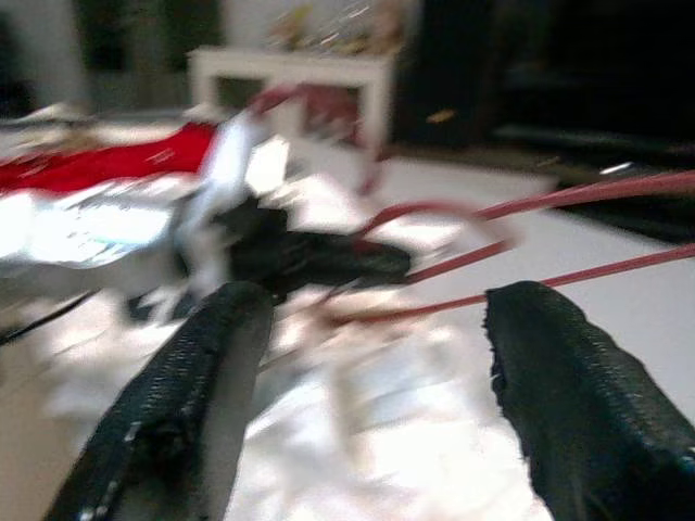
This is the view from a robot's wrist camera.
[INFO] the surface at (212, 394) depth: 6.5cm
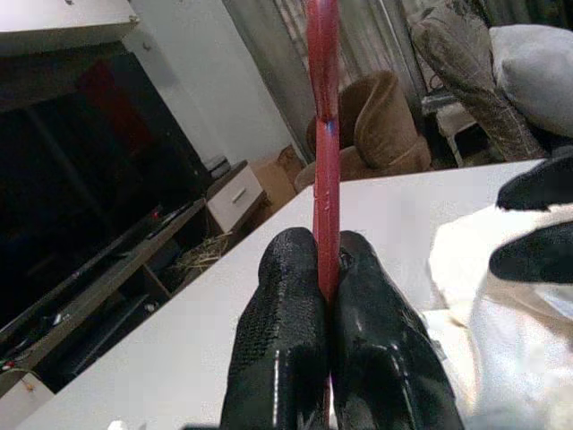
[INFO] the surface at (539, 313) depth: 21.1cm
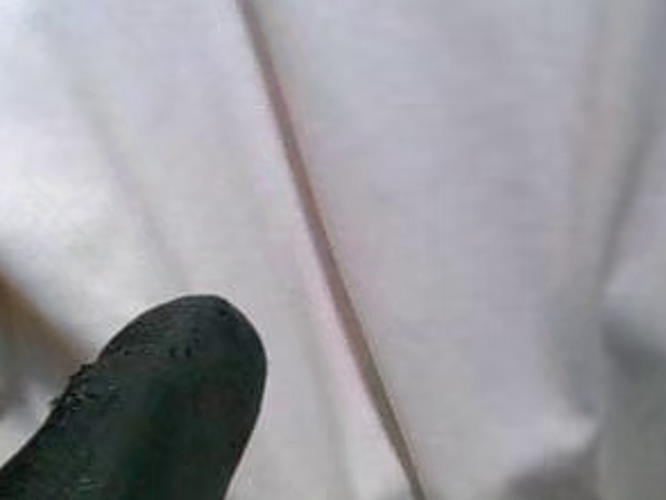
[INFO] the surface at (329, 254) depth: 25.1cm
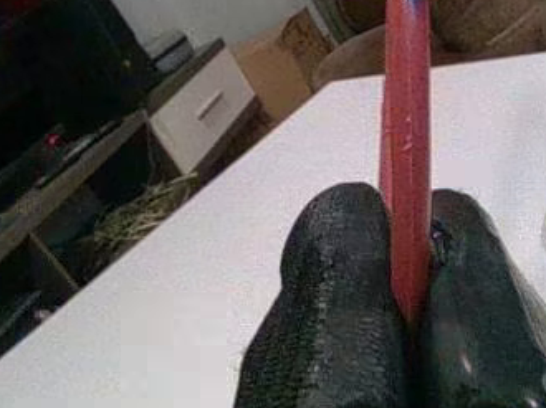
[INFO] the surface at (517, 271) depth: 7.2cm
